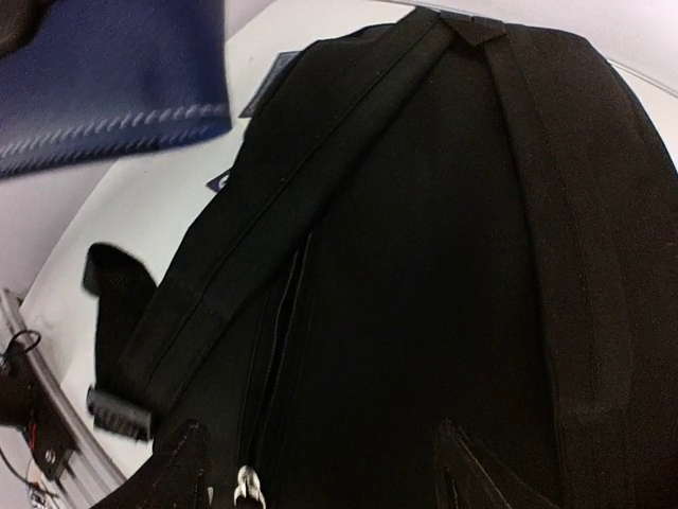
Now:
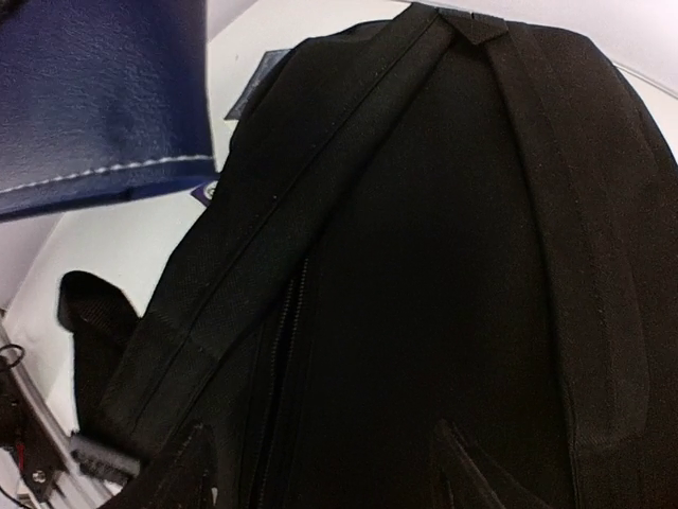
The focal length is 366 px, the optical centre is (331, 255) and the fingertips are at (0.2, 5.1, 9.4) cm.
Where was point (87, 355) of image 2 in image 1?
[109, 317]
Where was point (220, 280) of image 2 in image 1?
[232, 250]
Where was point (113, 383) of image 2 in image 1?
[132, 341]
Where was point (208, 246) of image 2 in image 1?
[221, 220]
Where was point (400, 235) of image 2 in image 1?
[396, 216]
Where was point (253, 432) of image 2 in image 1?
[258, 386]
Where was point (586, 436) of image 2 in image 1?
[570, 407]
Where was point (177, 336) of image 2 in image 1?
[192, 298]
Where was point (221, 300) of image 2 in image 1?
[232, 267]
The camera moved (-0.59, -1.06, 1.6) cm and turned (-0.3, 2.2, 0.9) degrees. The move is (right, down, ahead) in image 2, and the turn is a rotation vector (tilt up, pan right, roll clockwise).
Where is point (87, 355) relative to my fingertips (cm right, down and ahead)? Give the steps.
In image 1: (109, 317)
Lens distortion: too large to triangulate
Depth ≈ 11.2 cm
Right of the camera ≈ -9.1 cm
Down from the camera ≈ 3.7 cm
From the fingertips = (right, down, depth) − fingertips = (-9.1, 3.7, 11.2) − (0.2, 5.1, 9.4) = (-9.3, -1.4, 1.8) cm
Would the fingertips close on that exact spot? no
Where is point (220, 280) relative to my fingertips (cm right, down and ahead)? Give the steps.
In image 1: (232, 250)
Lens distortion: small
Without the rotation = (232, 250) rotated by (0.3, -2.2, -0.9) degrees = (217, 250)
Parallax in y = 250 − 280 = -30 px
Pixels from centre = 250 − 255 = -5 px
Depth = (focal length × move down − pixels from centre × move ahead) ÷ parallax = (366 × (-1.06) − (-5) × 1.6) ÷ (-30) = (-387.96 − (-8)) ÷ (-30) = -379.96 ÷ (-30) = 12.7 cm
Right of the camera ≈ -4.0 cm
Down from the camera ≈ 0.9 cm
From the fingertips = (right, down, depth) − fingertips = (-4.0, 0.9, 12.7) − (0.2, 5.1, 9.4) = (-4.2, -4.2, 3.3) cm
Would the fingertips close on that exact spot? no
